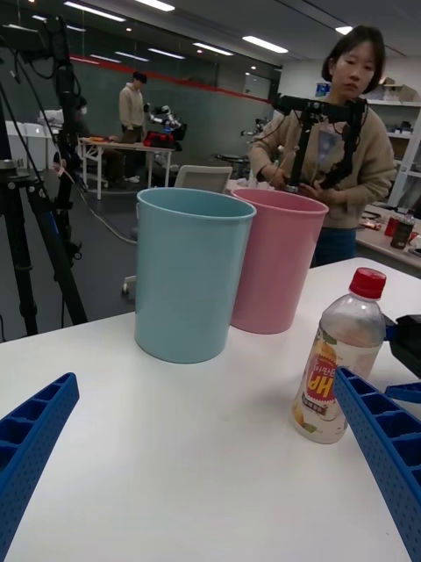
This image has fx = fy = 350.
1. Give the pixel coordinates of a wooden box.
can't see any wooden box
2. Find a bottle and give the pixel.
[341, 356]
